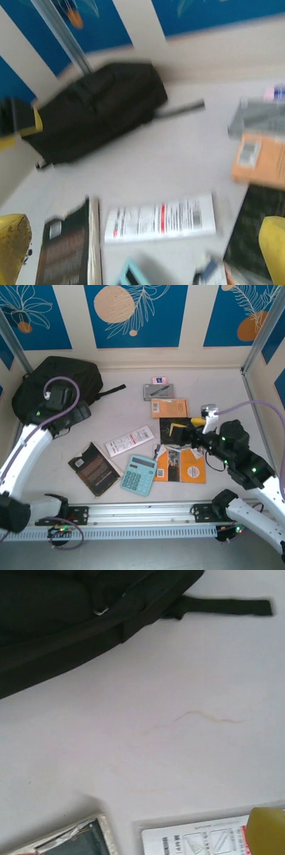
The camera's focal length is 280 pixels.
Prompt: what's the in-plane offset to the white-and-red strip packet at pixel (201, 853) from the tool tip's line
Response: right 10.5 centimeters, down 19.5 centimeters

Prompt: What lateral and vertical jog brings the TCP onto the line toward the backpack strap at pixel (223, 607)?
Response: right 15.6 centimeters, up 3.8 centimeters

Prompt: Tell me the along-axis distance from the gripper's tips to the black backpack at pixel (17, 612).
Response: about 15.3 centimeters

